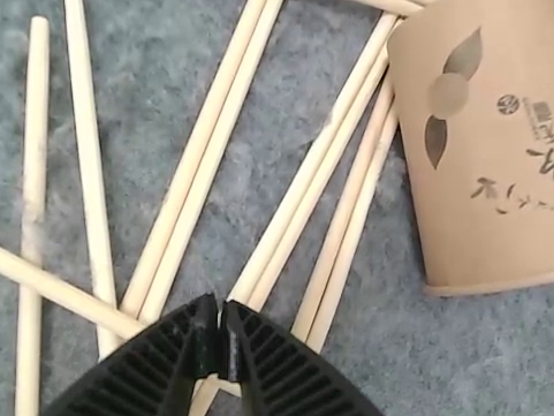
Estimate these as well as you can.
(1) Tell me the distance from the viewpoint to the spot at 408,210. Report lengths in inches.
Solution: Looks like 7.8 in.
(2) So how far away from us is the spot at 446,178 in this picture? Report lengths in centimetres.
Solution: Roughly 15.8 cm.
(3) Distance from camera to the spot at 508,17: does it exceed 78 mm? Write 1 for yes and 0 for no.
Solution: 1
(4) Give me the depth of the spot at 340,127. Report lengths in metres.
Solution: Somewhere near 0.185 m.
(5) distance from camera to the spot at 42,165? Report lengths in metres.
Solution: 0.141 m.
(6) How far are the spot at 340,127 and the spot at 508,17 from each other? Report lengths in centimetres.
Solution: The distance is about 6.0 cm.
